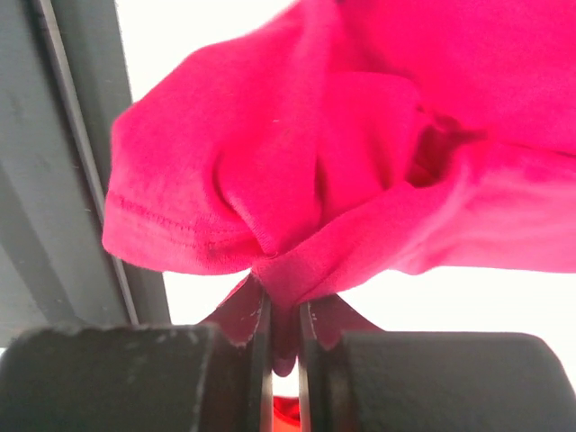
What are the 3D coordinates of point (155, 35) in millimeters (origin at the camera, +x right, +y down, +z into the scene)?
(-60, -83, 156)

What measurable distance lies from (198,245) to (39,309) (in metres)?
0.234

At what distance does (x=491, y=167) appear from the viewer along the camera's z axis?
180mm

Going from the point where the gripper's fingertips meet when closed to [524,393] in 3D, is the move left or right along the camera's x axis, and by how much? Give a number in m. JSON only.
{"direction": "right", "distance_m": 0.021}

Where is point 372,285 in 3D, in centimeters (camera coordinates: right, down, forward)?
(6.8, 5.3, 28.9)

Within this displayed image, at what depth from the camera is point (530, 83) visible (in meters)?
0.169

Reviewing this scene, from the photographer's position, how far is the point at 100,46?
15.8 cm

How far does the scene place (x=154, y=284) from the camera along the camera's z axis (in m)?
0.280

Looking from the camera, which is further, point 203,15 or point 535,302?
point 535,302

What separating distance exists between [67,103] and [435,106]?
0.184 m

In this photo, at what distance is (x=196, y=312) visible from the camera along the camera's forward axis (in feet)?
0.982

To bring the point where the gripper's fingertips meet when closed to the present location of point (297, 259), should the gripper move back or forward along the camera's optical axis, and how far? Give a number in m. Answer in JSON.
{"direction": "back", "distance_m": 0.043}

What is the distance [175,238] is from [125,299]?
0.199m

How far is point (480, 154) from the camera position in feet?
0.591

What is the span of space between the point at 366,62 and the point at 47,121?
16.2 cm

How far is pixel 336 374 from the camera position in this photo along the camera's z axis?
1.53 inches

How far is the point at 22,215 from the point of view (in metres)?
0.213

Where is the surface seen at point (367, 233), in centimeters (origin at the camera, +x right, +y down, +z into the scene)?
(2.6, 0.4, 11.8)

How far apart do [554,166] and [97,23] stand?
0.233 metres

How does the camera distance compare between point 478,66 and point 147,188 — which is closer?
point 147,188

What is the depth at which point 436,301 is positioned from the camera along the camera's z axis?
31.1 centimetres

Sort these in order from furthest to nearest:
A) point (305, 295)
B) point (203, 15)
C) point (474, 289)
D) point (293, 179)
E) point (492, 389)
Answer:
point (474, 289), point (203, 15), point (293, 179), point (305, 295), point (492, 389)

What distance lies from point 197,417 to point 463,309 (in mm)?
343

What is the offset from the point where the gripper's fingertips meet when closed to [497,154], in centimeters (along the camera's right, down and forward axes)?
(10.9, -5.2, 3.1)

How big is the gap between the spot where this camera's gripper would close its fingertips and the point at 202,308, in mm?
173

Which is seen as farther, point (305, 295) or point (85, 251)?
point (85, 251)

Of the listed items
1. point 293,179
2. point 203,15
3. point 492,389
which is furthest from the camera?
point 203,15
